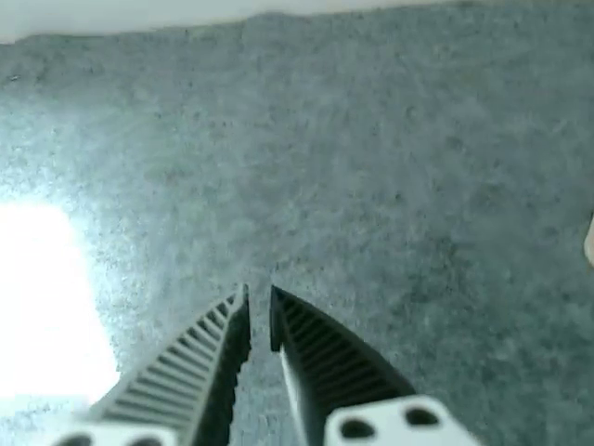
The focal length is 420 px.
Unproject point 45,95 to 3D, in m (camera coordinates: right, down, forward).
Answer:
(-0.249, -0.128, 0.420)

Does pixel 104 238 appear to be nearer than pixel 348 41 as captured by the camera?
Yes

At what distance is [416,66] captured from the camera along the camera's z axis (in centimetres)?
37.6

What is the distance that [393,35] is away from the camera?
398 millimetres

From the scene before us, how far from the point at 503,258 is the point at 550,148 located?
103 mm

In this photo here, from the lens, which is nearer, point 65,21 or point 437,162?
point 437,162

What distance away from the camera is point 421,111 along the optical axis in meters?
0.35

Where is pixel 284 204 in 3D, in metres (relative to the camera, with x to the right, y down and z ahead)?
(-0.008, -0.015, 0.324)

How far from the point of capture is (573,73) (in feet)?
1.15

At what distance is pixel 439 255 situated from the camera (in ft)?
0.95

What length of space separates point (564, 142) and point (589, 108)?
43mm

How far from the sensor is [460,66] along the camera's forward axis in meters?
0.37

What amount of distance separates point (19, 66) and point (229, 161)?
11.16 inches

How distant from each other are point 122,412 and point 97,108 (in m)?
0.39

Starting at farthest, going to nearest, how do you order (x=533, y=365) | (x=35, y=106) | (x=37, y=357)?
1. (x=35, y=106)
2. (x=37, y=357)
3. (x=533, y=365)

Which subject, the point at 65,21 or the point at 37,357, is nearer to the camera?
the point at 37,357

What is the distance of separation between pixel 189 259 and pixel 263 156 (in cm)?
10.4

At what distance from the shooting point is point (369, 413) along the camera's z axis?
0.238 ft

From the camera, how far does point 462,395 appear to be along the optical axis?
24.7 cm

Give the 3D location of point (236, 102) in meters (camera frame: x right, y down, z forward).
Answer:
(-0.054, -0.110, 0.382)

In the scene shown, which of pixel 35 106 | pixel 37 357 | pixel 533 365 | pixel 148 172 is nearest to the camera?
pixel 533 365

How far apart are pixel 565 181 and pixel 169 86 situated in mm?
346

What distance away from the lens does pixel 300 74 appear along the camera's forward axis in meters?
0.39
